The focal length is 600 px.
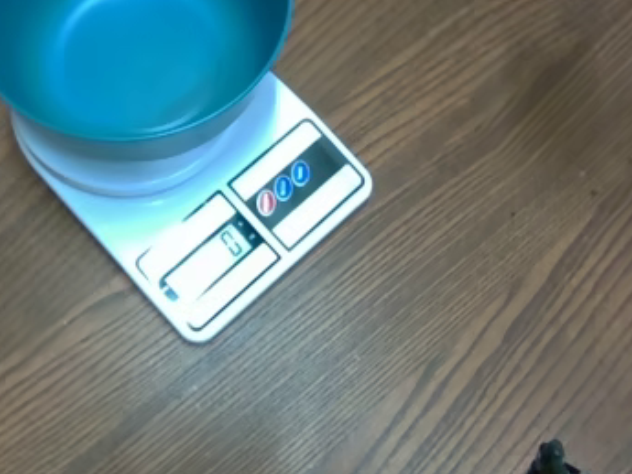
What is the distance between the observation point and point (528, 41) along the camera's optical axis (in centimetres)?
44.6

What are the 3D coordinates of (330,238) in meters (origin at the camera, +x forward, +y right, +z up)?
(0.380, 0.008, -0.002)

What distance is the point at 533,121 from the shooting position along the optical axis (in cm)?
42.6

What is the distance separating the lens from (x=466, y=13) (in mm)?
447

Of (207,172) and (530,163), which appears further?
(530,163)

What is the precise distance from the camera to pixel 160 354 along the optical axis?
1.125 feet

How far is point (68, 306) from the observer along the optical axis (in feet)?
1.127

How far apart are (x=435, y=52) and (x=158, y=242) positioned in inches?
9.28

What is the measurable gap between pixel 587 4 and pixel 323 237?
0.269 metres

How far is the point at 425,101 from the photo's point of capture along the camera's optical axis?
1.379 ft

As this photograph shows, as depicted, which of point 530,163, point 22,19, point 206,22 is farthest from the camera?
point 530,163

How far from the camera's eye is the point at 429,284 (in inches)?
14.96

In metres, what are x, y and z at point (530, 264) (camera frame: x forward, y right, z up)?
(0.393, 0.133, -0.018)

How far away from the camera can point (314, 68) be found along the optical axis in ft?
1.369

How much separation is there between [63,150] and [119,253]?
6.6 centimetres

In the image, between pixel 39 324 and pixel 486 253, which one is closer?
pixel 39 324

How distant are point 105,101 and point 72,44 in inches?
1.65

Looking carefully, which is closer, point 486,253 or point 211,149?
point 211,149

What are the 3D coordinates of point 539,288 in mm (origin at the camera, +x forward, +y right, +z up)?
(389, 138, -33)

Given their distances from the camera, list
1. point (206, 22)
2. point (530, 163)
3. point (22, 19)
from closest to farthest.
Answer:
1. point (22, 19)
2. point (206, 22)
3. point (530, 163)

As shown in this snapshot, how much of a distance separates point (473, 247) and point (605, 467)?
148mm

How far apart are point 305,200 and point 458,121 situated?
12.6 centimetres

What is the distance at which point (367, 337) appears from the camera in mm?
364
